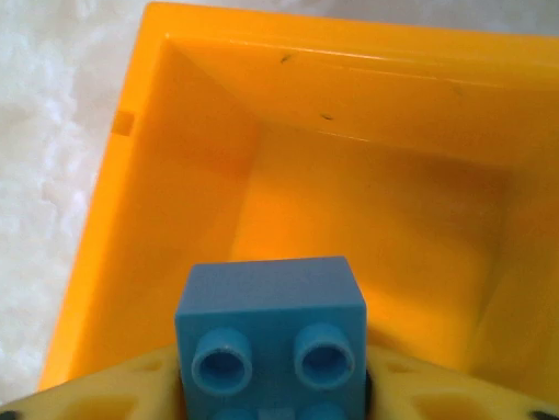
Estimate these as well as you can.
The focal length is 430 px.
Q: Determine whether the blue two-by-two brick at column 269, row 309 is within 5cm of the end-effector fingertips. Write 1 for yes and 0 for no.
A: 1
